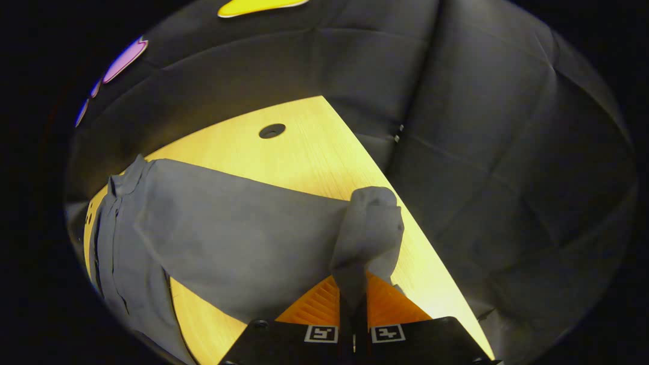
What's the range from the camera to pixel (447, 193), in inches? 17.6 inches, roughly.
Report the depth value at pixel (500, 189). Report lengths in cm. Pixel (500, 189) sits about 34.2 centimeters away.
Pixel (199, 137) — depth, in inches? Approximately 15.8 inches.
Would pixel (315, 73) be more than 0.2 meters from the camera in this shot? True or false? true
